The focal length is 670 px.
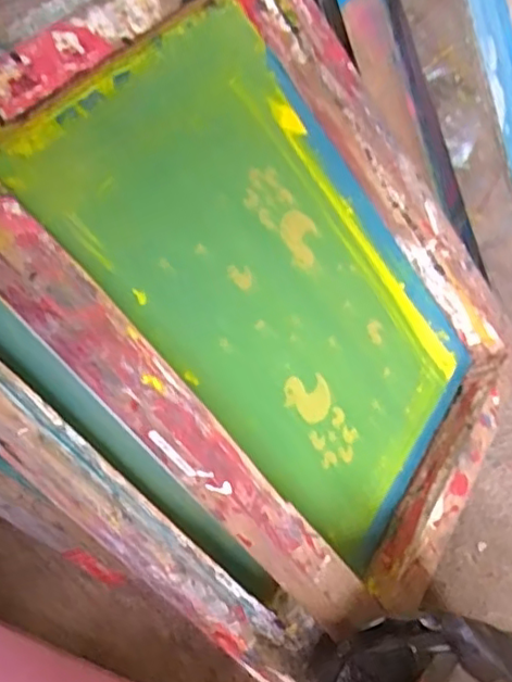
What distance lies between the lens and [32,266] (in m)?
0.373

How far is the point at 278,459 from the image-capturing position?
1.674ft

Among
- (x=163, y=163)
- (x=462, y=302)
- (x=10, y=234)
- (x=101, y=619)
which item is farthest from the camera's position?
(x=462, y=302)

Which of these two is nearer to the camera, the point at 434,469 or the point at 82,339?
the point at 82,339

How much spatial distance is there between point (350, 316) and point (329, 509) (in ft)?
0.555

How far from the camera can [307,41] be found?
574mm

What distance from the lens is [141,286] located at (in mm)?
459

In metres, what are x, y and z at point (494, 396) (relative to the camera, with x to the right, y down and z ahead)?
(0.222, 0.053, 0.619)

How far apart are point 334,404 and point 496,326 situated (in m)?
0.208

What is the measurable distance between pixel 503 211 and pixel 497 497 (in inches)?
10.23

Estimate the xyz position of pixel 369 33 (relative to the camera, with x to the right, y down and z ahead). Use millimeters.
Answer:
(93, -248, 586)

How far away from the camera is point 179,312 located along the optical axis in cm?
47.7

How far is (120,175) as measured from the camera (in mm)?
474

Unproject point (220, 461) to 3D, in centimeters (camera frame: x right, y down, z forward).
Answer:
(-2.3, 7.7, 42.1)

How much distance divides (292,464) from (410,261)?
0.810 feet

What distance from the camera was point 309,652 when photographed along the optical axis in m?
0.478

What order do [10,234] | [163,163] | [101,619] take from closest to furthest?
[10,234] → [163,163] → [101,619]

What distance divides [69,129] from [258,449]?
253 millimetres

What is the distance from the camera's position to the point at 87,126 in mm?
464

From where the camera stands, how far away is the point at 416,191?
616mm

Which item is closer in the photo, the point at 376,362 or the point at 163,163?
the point at 163,163

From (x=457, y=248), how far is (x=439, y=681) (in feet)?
1.249

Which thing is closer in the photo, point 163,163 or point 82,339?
point 82,339
